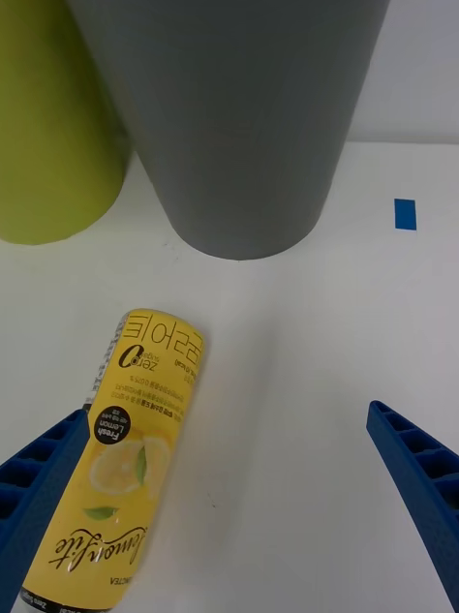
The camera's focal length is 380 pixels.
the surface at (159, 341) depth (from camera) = 9.5 in
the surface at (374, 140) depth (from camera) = 16.7 in
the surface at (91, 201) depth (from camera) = 14.2 in
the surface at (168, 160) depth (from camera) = 9.8 in
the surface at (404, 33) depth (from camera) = 13.0 in
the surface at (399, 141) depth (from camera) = 16.5 in
